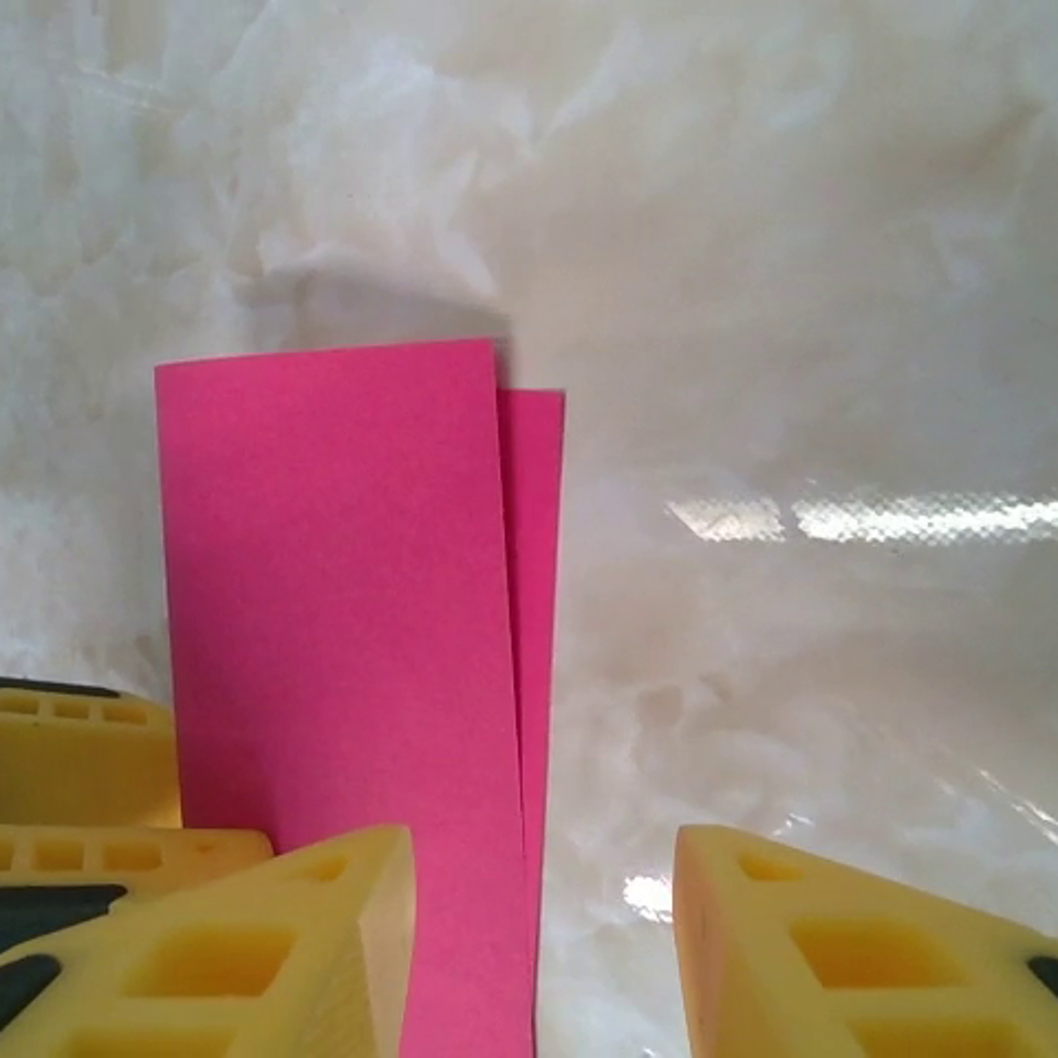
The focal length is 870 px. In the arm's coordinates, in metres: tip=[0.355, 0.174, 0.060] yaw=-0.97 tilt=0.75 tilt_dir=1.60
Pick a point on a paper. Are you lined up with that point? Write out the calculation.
Paper: pixel (342, 662)
Where the gripper would land if lowered straight down: (750, 748)
Gap right in the picture ≈ -0.077 m
Gap up in the picture ≈ 0.006 m
Picture right, in the arm's axes = (cos(yaw), sin(yaw)) = (cos(-0.97), sin(-0.97)) = (0.565, -0.825)
Picture up, in the arm's axes = (-sin(yaw), cos(yaw)) = (0.825, 0.565)
Move = gap right · picture right + gap up · picture up = -0.077 · (0.565, -0.825) + 0.006 · (0.825, 0.565) = (-0.039, 0.067) m
Goal = tip + move = (0.355, 0.174) + (-0.039, 0.067) = (0.316, 0.241) m
Length of the move = √((-0.039)² + 0.067²) = 0.078 m
Lined up (within 0.02 m)? 0.078 ≥ 0.02, so no
